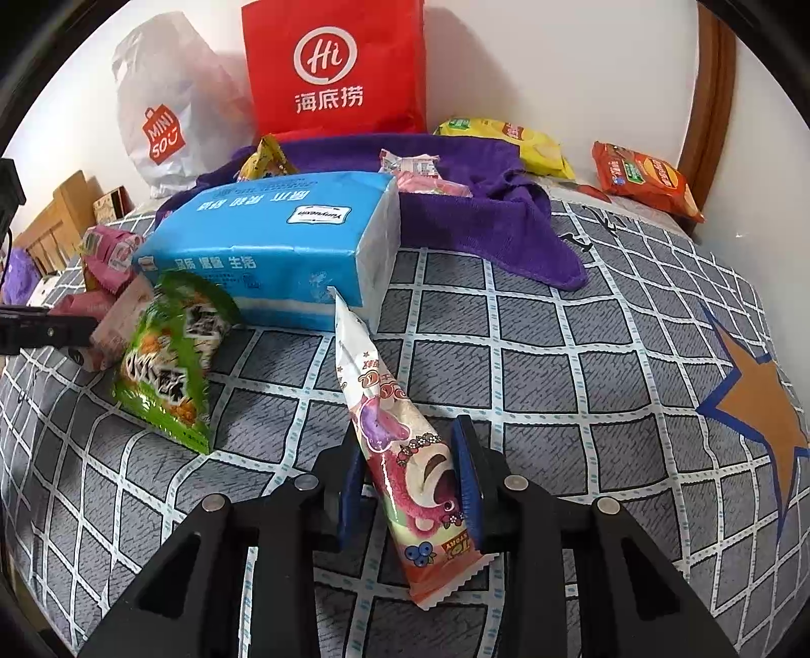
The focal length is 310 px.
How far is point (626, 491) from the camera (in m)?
0.096
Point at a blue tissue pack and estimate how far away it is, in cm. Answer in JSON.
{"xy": [274, 238], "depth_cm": 11.9}
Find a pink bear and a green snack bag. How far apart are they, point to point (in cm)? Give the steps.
Pink bear: at (403, 462), depth: about 9.1 cm
Green snack bag: at (172, 355), depth: about 10.6 cm
Gap across the image: about 10.5 cm
Depth gap = 10.6 - 9.1 = 1.5 cm
Distance = sqrt(gap across the image^2 + depth gap^2) = sqrt(10.5^2 + 1.5^2) = 10.6 cm
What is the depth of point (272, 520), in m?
0.061
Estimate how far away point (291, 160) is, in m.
0.329
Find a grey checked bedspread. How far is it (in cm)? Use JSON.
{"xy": [557, 355], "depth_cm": 14.7}
